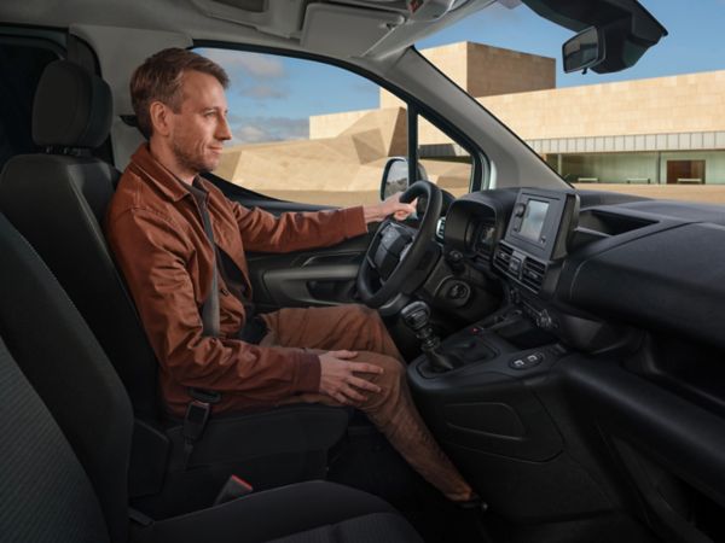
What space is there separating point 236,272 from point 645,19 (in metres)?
1.41

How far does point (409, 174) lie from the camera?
275cm

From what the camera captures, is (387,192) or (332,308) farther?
(387,192)

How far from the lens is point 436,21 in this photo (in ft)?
8.55

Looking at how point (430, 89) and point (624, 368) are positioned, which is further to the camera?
point (430, 89)

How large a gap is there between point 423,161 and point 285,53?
2.78ft

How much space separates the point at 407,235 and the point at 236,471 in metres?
0.91

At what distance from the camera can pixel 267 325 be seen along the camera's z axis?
6.83ft

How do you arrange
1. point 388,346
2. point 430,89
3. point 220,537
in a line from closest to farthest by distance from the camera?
point 220,537
point 388,346
point 430,89

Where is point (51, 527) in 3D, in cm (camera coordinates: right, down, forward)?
(-37, 30, 74)

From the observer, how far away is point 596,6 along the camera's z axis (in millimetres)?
1664

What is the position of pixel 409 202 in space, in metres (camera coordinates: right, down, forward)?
(0.17, -0.25, 2.25)

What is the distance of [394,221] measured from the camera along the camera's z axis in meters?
2.24

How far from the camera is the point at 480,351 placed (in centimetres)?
171

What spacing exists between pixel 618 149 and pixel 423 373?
12.4 feet

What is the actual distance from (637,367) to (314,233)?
4.46 ft

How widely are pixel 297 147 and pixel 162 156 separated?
42.9 feet

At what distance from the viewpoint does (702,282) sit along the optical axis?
1.02 m

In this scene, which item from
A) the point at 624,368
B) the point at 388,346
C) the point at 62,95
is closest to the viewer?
the point at 624,368

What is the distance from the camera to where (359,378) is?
161cm

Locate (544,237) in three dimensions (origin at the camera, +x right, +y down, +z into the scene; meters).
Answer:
(0.42, -0.08, 1.45)

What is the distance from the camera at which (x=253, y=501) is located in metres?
1.16

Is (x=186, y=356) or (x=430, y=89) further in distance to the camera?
(x=430, y=89)
